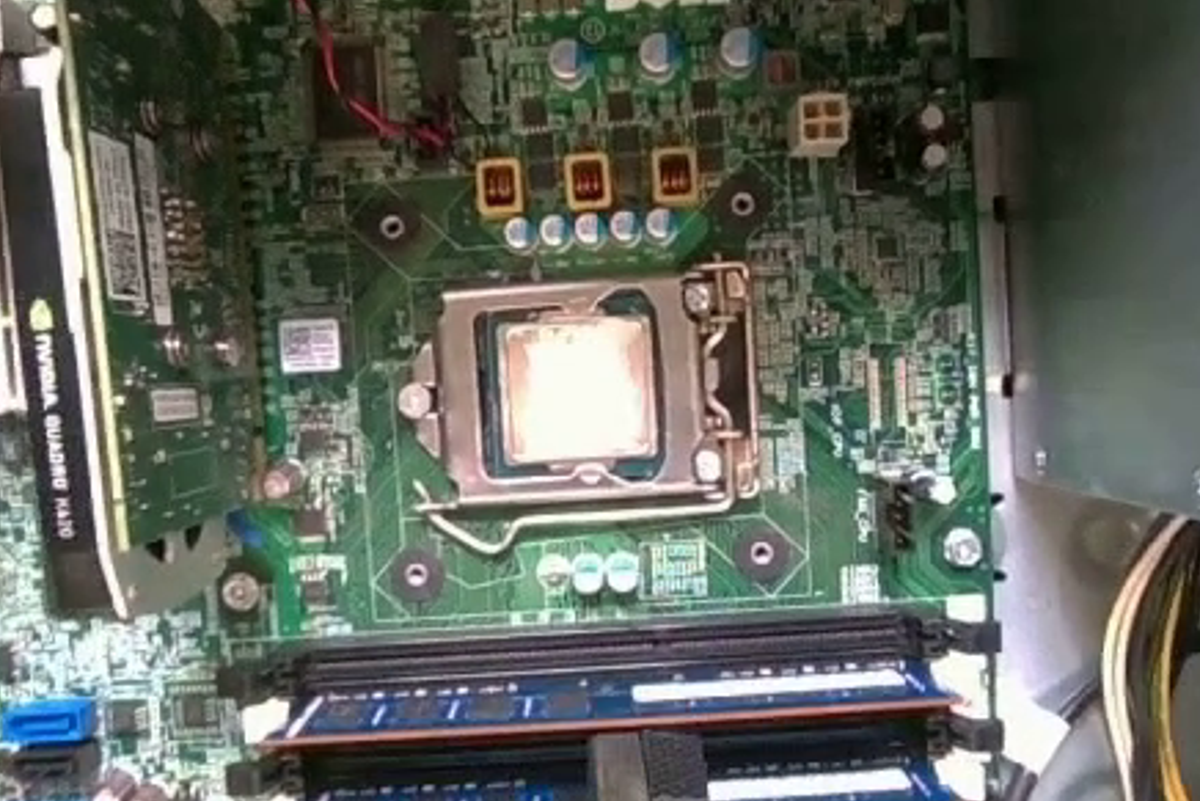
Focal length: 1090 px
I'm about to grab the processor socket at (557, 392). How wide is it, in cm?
roughly 5.1 centimetres
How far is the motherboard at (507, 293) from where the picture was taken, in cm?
roughly 23.0 centimetres
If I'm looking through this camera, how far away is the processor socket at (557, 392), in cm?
roughly 23.0 centimetres
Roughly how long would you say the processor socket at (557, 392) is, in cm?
roughly 7.3 centimetres
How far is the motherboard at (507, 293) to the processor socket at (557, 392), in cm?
roughly 2.3 centimetres
